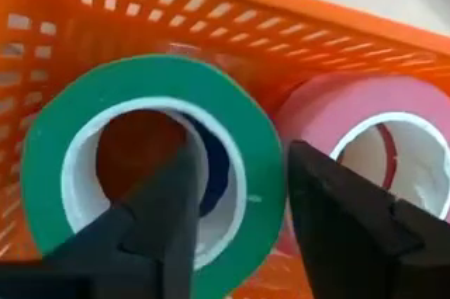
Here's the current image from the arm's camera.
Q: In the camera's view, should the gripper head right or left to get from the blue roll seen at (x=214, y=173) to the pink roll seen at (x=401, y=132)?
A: Right
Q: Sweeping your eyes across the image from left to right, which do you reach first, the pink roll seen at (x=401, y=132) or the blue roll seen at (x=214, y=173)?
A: The blue roll
